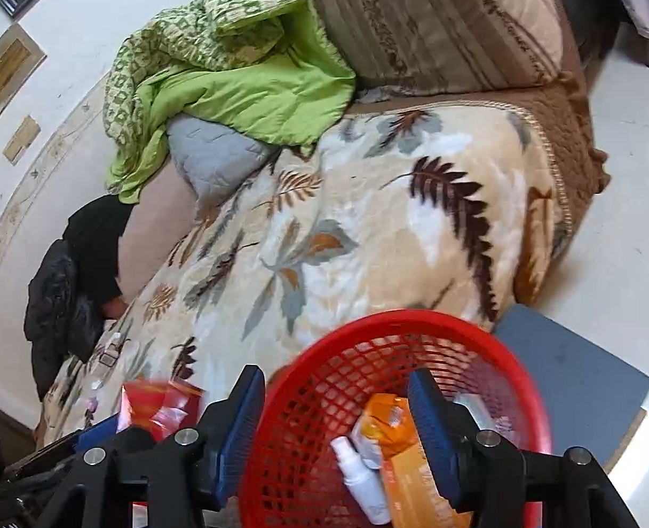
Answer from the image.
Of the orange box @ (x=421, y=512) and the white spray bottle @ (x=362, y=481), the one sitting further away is the white spray bottle.
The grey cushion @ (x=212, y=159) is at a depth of 70.4 cm.
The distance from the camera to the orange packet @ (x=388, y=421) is 23.9 cm.
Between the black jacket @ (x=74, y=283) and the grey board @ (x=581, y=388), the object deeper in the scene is the black jacket.
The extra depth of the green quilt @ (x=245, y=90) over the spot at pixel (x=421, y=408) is 57.1 cm.
